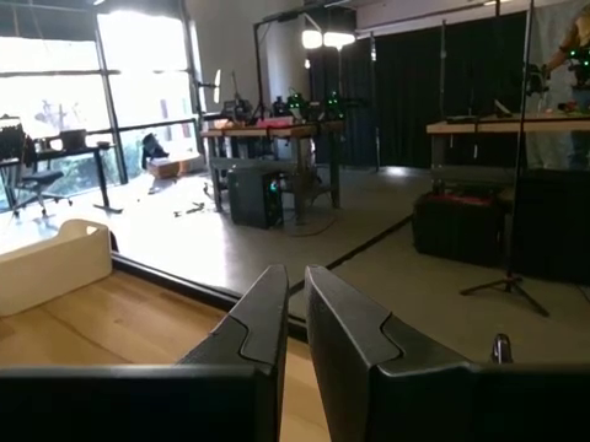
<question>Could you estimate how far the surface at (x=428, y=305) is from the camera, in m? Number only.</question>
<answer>2.08</answer>
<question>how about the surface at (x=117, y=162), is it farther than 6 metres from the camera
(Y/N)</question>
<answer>N</answer>
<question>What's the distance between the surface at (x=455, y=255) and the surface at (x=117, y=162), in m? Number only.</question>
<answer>3.12</answer>
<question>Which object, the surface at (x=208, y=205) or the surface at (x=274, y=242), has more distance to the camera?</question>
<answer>surface at (x=208, y=205)</answer>
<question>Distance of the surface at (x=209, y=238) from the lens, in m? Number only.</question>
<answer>3.05</answer>
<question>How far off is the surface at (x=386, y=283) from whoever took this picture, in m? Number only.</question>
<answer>2.32</answer>
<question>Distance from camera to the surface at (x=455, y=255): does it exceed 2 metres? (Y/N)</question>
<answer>Y</answer>
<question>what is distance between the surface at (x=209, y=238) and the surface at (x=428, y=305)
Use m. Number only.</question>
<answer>1.68</answer>
